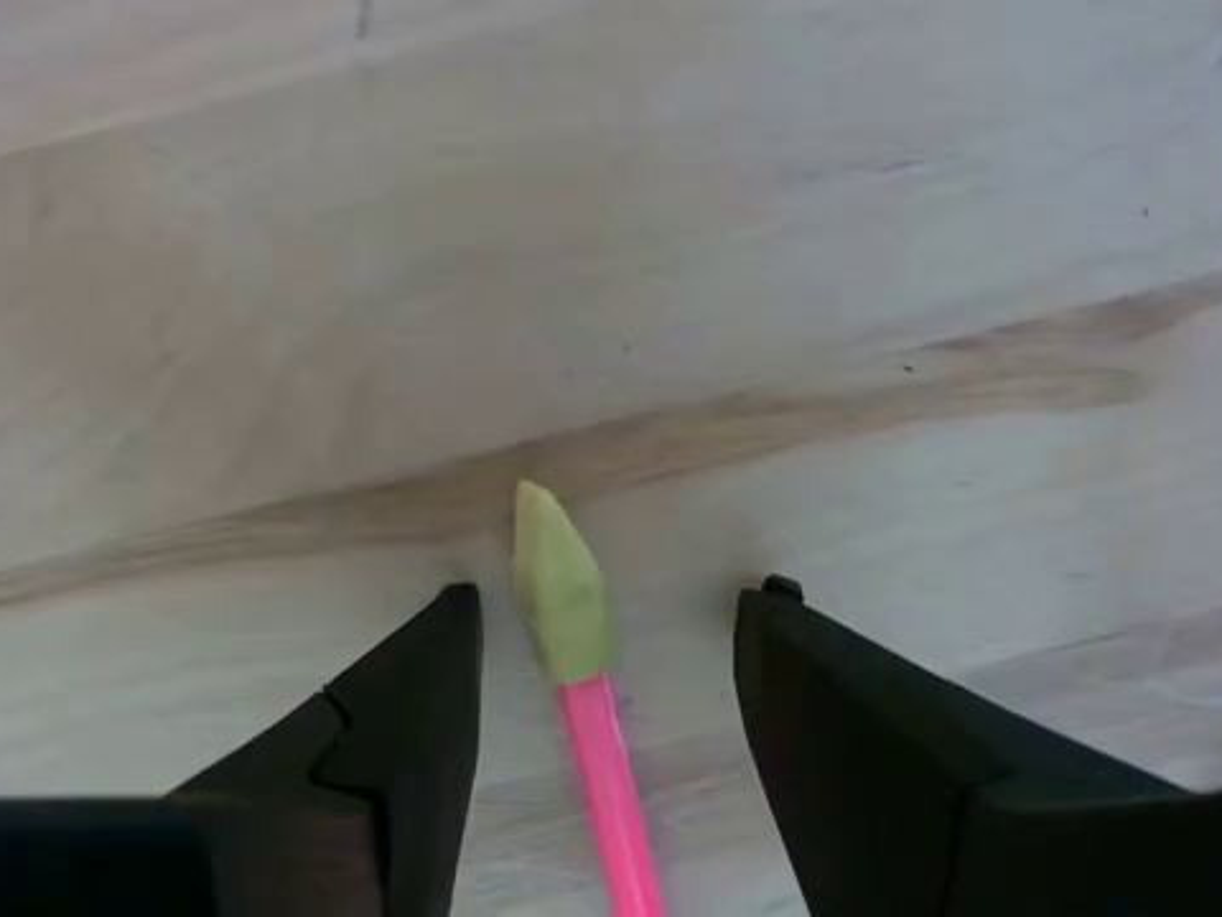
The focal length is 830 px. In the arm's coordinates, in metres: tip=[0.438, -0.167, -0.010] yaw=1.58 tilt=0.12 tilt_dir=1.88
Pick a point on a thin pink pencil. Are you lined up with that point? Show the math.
Thin pink pencil: pixel (599, 765)
Spot straight below the gripper: (599, 610)
Gap right in the image ≈ -0.001 m
Gap up in the image ≈ -0.020 m
Image right, in the arm's axes = (cos(yaw), sin(yaw)) = (cos(1.58), sin(1.58)) = (-0.009, 1.000)
Image up, in the arm's axes = (-sin(yaw), cos(yaw)) = (-1.000, -0.009)
Move = gap right × image right + gap up × image up = -0.001 × (-0.009, 1.000) + (-0.020) × (-1.000, -0.009) = (0.020, -0.001) m
New position = tip + move = (0.438, -0.167) + (0.020, -0.001) = (0.458, -0.168) m
Length of the move = √(0.020² + (-0.001)²) = 0.02002 m
Lined up (within 0.02 m)? 0.02002 ≥ 0.02, so no
